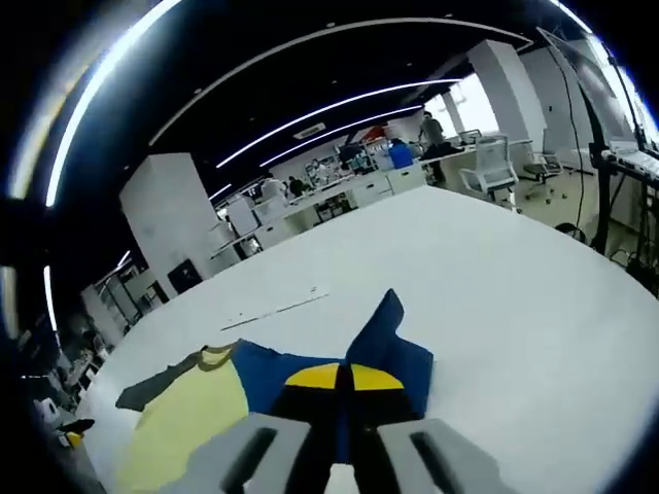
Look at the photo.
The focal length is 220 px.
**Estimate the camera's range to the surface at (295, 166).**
572 centimeters

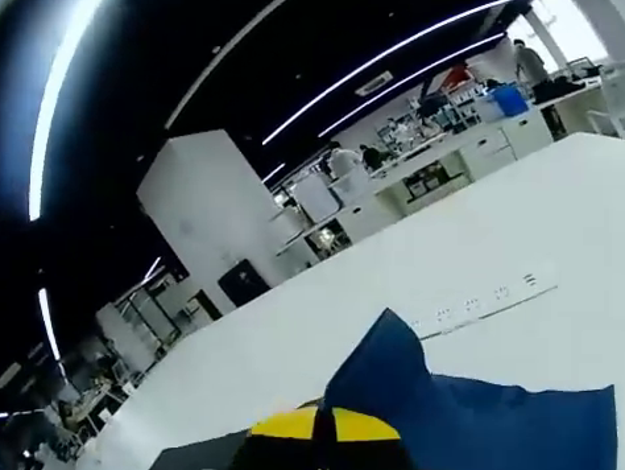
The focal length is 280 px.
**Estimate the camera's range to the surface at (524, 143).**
154 centimeters

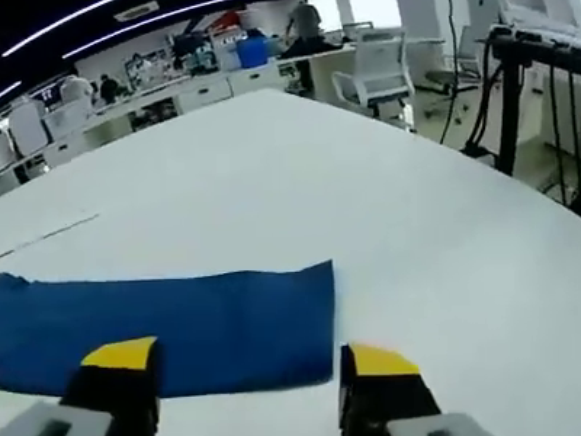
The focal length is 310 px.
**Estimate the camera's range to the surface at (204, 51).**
490 centimeters

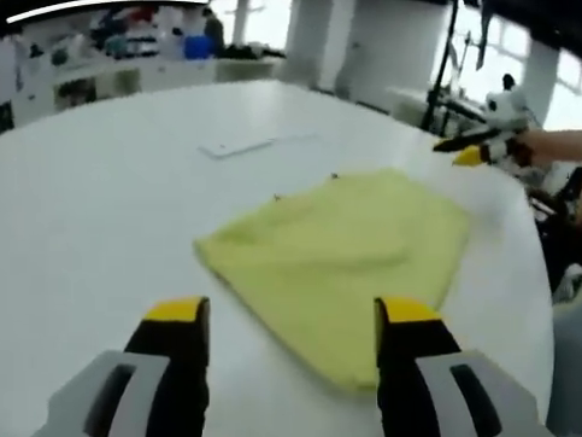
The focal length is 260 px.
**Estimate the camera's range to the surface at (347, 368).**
16 centimeters

